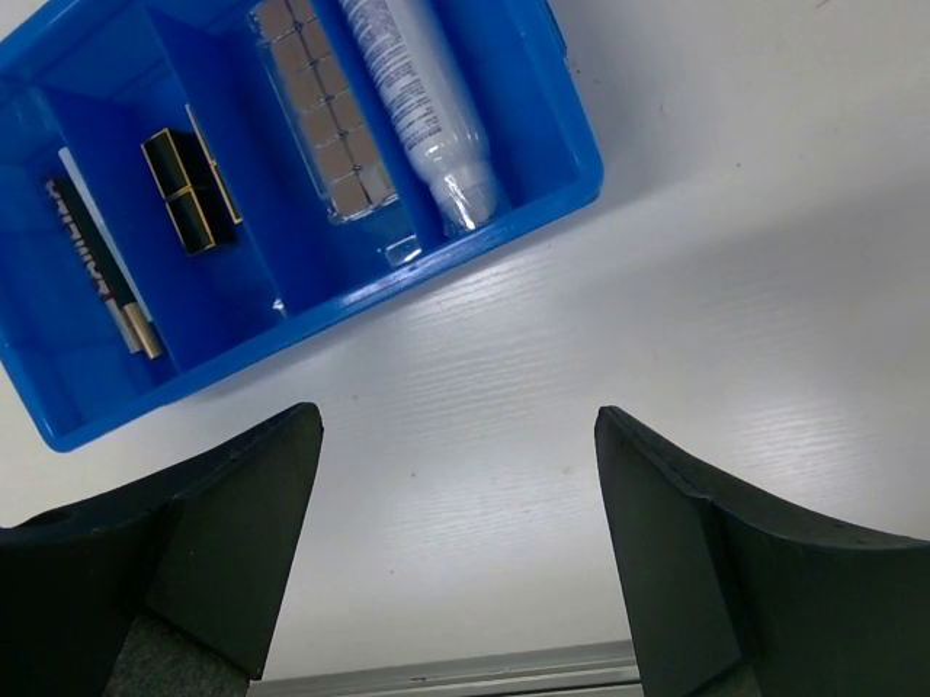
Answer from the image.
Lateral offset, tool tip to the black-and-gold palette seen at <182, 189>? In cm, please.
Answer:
Just about 17.3cm to the left.
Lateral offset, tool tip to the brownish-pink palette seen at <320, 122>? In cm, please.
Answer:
My estimate is 8.4cm to the left.
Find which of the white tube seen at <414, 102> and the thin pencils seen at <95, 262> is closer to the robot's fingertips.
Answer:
The closer one is the white tube.
